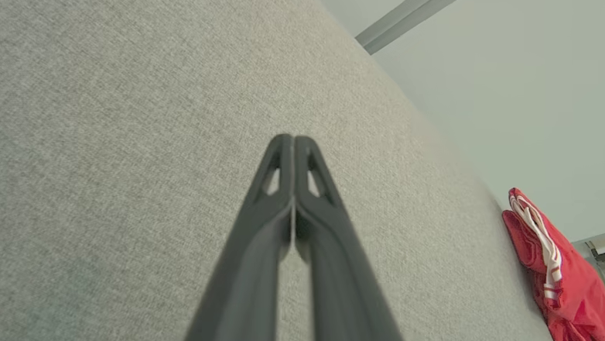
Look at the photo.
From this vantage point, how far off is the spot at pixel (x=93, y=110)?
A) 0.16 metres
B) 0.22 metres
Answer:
A
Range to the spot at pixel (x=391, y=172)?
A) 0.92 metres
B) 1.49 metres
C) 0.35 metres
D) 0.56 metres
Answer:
C
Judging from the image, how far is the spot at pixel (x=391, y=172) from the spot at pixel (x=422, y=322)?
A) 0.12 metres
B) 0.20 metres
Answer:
A
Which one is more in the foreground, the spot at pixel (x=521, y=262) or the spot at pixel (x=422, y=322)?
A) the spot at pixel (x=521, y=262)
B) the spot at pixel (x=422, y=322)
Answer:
B
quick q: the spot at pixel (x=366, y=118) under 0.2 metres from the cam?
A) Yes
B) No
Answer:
B
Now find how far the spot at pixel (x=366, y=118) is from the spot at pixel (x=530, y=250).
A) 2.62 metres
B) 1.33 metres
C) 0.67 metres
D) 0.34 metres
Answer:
D
